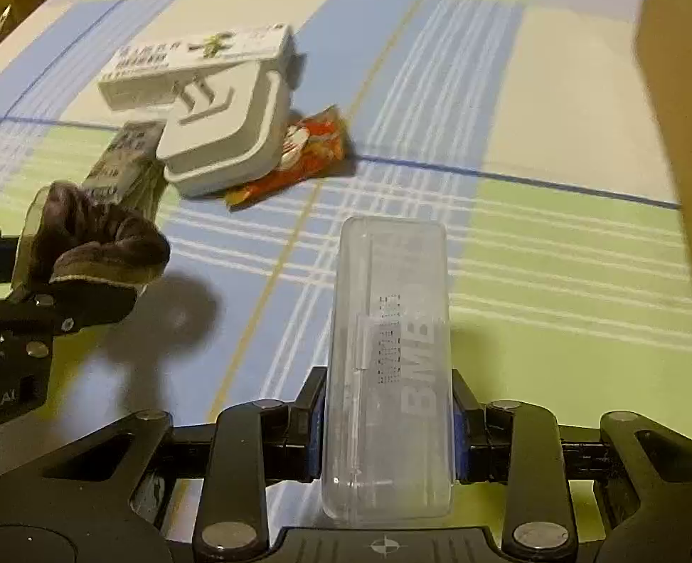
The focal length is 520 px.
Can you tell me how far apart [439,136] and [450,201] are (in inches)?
1.74

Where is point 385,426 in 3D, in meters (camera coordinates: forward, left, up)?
(0.109, -0.008, -0.030)

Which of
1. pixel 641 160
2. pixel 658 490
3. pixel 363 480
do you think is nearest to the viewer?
pixel 658 490

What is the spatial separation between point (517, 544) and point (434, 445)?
0.048 metres

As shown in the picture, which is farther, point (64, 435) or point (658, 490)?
point (64, 435)

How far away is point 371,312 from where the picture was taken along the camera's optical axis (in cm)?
12.3

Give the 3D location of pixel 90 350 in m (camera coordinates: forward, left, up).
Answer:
(0.221, 0.116, -0.032)

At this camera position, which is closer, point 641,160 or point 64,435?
point 64,435

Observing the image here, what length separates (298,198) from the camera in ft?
0.829

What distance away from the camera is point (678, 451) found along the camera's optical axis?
7.2 cm

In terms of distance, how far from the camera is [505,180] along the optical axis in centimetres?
24.1

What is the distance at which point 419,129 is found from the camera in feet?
0.874

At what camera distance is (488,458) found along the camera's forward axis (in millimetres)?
95

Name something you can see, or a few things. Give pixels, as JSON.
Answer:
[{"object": "clear plastic case", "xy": [389, 367]}]

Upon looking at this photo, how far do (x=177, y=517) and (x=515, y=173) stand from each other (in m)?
0.206

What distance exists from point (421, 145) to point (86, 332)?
0.186 m

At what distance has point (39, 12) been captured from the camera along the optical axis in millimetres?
456

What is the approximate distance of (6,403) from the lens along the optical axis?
119mm
